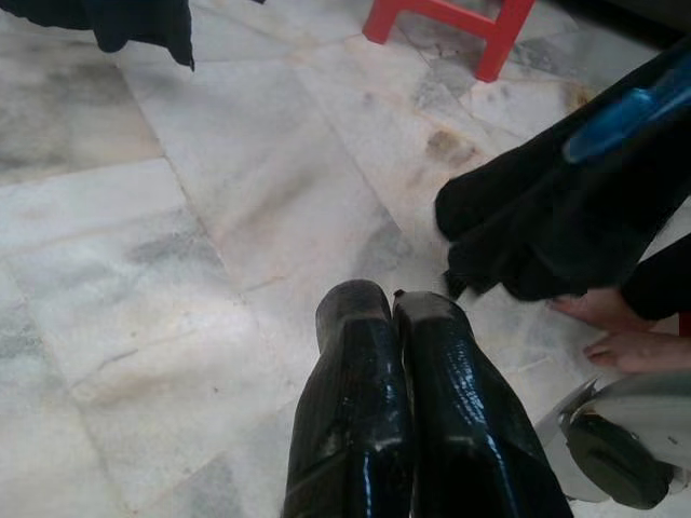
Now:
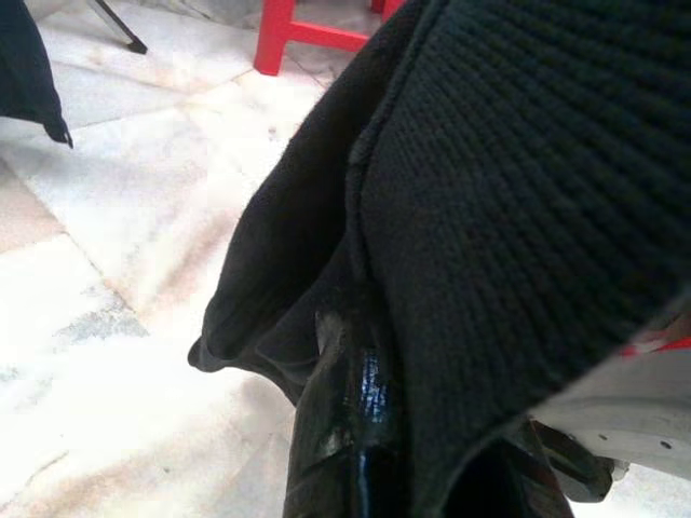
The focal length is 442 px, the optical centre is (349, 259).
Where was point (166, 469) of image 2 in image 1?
[216, 389]
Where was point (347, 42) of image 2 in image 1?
[462, 21]
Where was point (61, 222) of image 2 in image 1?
[162, 146]
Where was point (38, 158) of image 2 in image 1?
[154, 84]
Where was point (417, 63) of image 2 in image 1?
moved
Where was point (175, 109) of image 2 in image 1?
[281, 60]
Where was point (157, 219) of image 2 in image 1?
[247, 161]
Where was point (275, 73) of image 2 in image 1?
[382, 42]
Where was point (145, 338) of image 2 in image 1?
[218, 266]
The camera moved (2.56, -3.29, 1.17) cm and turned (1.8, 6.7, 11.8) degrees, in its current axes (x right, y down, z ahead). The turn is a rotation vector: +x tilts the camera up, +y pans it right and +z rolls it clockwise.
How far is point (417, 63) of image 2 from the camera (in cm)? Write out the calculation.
Match in image 1: it moved, so can't triangulate
Estimated depth ≈ 7.0 cm
